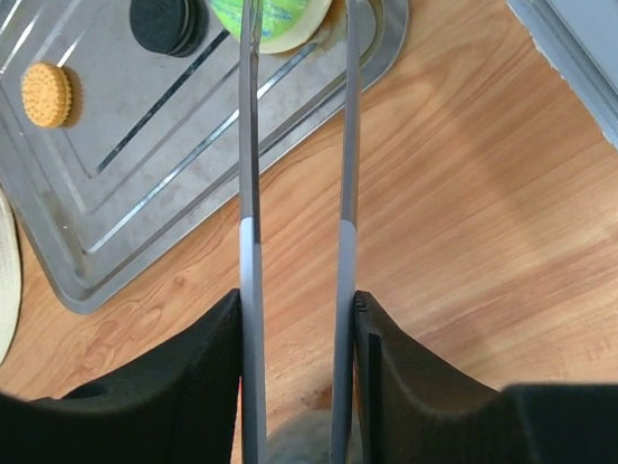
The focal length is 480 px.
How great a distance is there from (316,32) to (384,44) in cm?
4.4

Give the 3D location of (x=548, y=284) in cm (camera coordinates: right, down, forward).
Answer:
(11.4, 2.5, 22.4)

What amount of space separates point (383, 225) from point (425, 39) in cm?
9.6

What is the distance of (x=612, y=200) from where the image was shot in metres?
0.206

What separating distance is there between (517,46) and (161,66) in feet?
0.726

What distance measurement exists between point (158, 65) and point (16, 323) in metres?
0.290

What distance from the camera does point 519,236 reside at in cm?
22.7

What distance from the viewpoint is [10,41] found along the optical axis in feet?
1.301

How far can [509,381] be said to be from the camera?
0.782ft

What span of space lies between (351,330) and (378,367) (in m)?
0.038

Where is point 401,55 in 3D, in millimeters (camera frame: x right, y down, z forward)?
(47, -89, 243)

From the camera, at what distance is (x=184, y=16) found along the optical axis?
29.3 centimetres

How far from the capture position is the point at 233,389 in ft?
0.384

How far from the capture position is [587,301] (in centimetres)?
21.6

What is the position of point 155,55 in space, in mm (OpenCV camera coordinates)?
(-102, -118, 324)

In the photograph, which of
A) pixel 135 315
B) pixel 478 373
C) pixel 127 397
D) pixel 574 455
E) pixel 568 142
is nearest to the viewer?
pixel 574 455

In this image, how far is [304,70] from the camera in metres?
0.270

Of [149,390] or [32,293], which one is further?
[32,293]

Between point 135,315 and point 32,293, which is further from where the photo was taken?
point 32,293

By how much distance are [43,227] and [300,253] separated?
24.4cm

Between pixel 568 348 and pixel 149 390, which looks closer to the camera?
pixel 149 390

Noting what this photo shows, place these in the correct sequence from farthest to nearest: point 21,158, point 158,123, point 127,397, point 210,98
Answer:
point 21,158 → point 158,123 → point 210,98 → point 127,397

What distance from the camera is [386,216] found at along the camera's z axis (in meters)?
0.259
